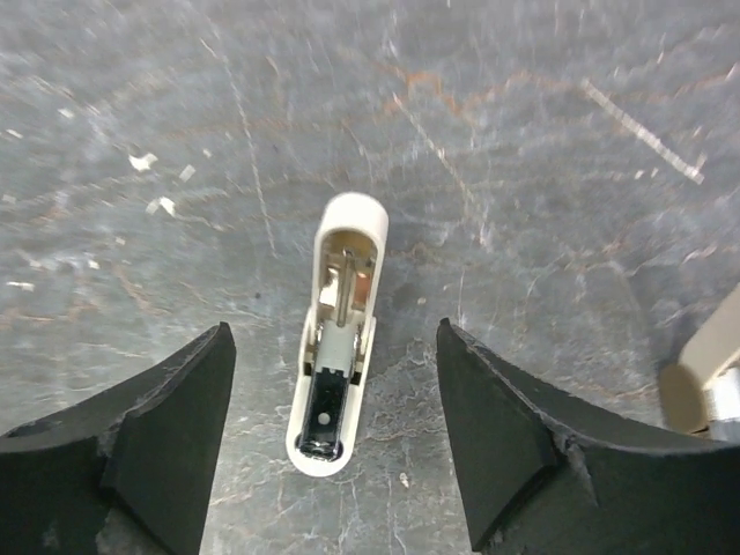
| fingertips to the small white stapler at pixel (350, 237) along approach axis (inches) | 1.1 |
